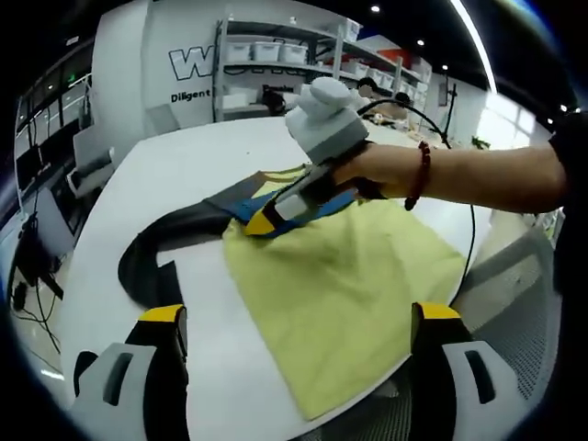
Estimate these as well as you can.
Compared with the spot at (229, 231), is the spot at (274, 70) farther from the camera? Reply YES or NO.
YES
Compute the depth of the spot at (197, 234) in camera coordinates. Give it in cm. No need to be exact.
27 centimetres
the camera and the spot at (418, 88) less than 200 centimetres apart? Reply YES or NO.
NO
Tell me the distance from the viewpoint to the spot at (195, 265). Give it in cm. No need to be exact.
23 centimetres
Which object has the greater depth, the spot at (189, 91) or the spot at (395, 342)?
The spot at (189, 91)
